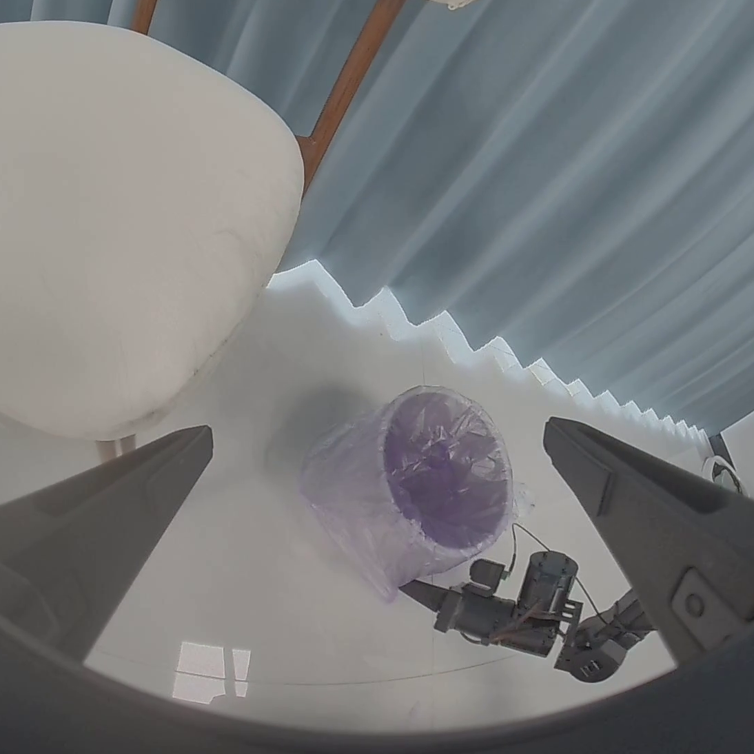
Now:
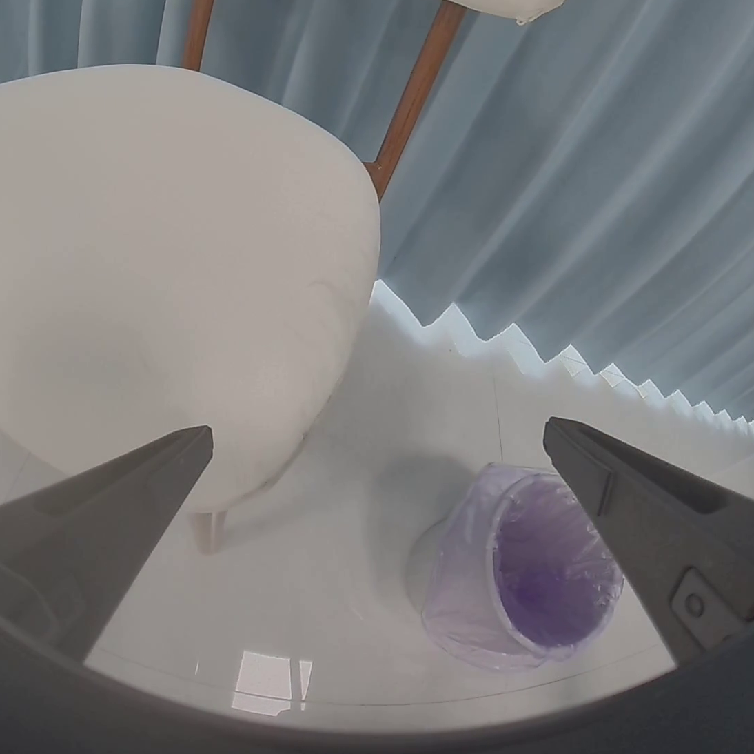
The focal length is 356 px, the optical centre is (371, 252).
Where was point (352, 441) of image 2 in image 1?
[278, 417]
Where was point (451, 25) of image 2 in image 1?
[392, 9]
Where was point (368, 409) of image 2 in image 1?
[295, 386]
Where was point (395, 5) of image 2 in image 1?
out of view
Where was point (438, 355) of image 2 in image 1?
[369, 338]
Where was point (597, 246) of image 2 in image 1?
[529, 240]
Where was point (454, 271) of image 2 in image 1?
[387, 254]
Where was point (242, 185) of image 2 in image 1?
[168, 139]
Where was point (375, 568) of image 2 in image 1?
[298, 545]
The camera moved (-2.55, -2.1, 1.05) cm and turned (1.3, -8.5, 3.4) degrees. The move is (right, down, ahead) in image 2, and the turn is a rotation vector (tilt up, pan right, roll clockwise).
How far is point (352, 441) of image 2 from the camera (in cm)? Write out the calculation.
In image 1: (278, 417)
Lens distortion: too large to triangulate
Depth by eye ≈ 57.7 cm
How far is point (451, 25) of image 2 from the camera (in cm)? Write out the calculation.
In image 1: (392, 9)
Lens distortion: too large to triangulate
Depth by eye ≈ 32.3 cm
